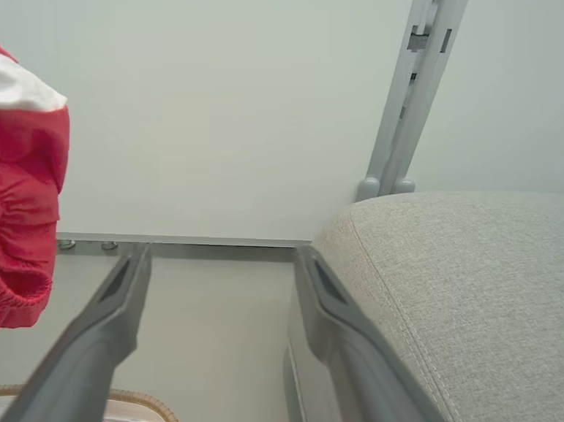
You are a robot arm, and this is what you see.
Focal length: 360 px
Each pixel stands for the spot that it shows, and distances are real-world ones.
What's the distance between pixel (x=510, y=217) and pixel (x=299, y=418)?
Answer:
392 millimetres
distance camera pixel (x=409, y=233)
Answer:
391 millimetres
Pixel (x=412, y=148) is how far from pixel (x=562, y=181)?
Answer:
323 millimetres
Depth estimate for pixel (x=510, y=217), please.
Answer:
411 millimetres
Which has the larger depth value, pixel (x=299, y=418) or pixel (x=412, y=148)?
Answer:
pixel (x=412, y=148)
